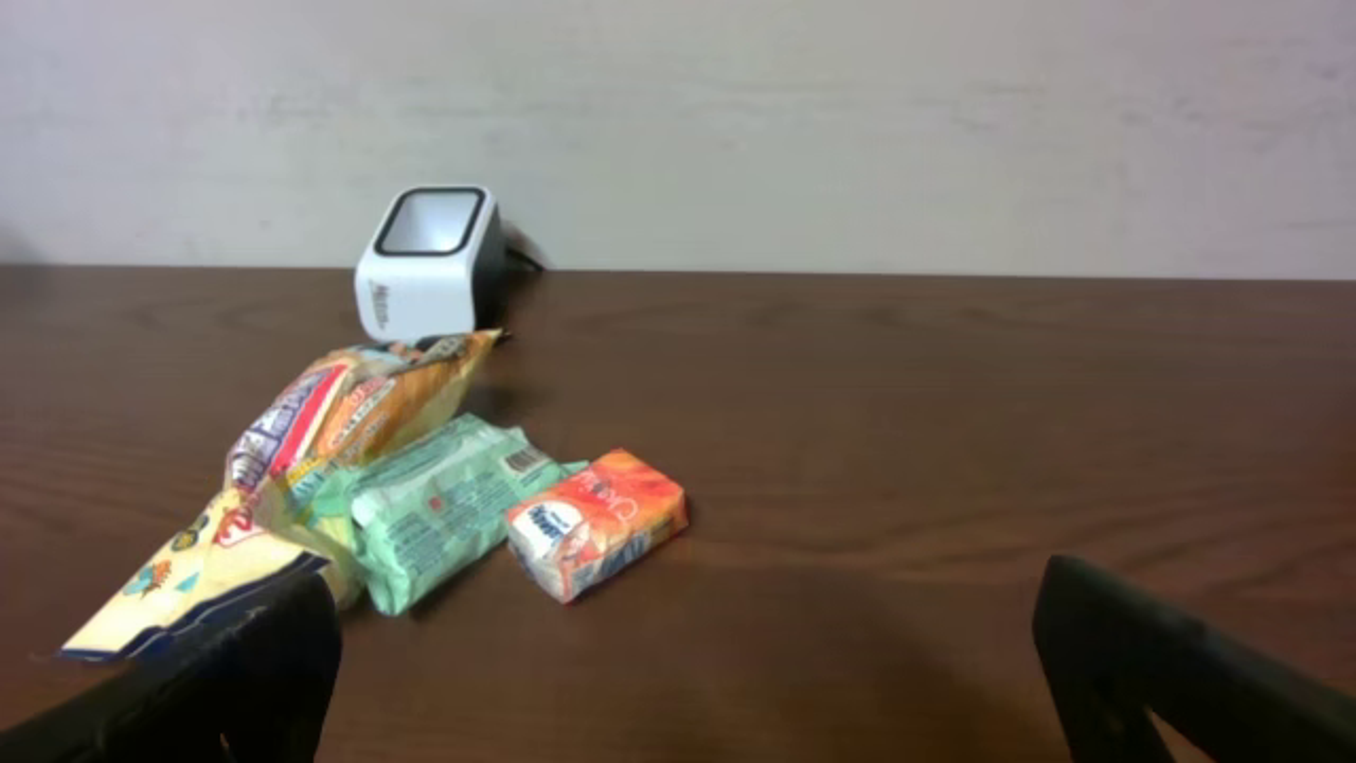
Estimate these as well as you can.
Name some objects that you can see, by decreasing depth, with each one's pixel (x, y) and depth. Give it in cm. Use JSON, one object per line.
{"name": "white electronic device", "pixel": [435, 263], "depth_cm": 48.5}
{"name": "colorful snack bag", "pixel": [352, 405], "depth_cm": 32.4}
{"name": "green wet wipes pack", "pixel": [424, 511], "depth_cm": 30.2}
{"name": "colorful snack bag", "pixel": [583, 530], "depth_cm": 29.6}

